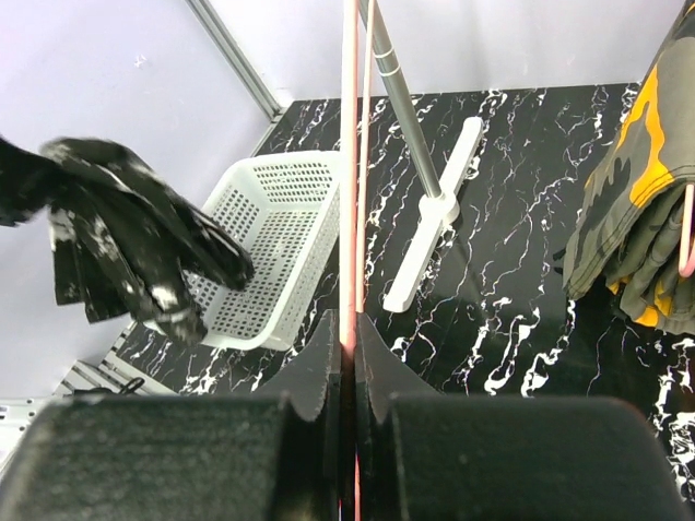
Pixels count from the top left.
The camera's distance to point x=491, y=299 comes out to 22 inches.
Looking through the camera, point x=457, y=190 is about 26 inches away.
Of the two, point x=652, y=122 and point x=10, y=369, the farther is point x=10, y=369.
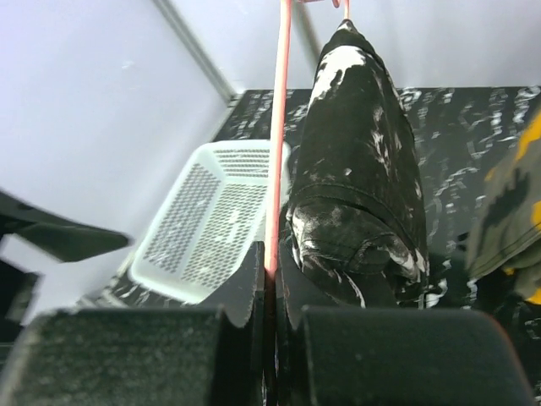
The camera's distance to point x=144, y=27 comes out to 33 inches.
Looking through the camera, point x=509, y=83 is about 24 inches away.
Of the two, point x=84, y=214 and point x=10, y=103, the farther is point x=84, y=214.
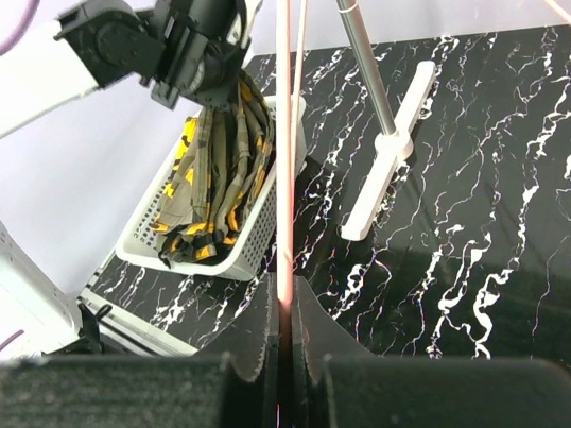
The camera's distance to point x=428, y=23 comes out to 31 inches.
Looking through the camera, point x=236, y=160 is about 24 inches away.
Of the two, point x=30, y=74 and point x=331, y=206, the farther is point x=331, y=206.
